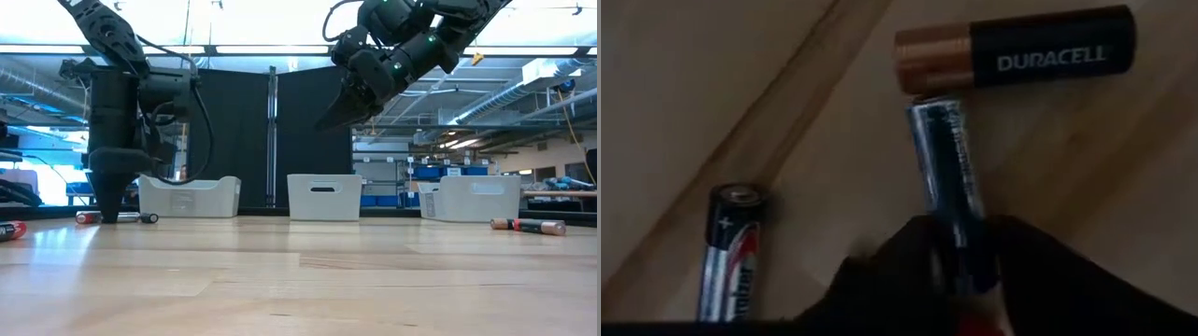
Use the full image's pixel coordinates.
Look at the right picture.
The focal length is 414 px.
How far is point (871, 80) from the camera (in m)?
0.10
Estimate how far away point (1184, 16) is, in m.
0.09
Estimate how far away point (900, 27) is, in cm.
9.3
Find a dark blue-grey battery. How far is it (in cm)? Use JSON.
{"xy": [952, 188], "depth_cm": 8.8}
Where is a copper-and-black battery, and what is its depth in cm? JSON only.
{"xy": [1016, 50], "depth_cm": 8.1}
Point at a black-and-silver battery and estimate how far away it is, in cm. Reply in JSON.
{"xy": [730, 265], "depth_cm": 10.3}
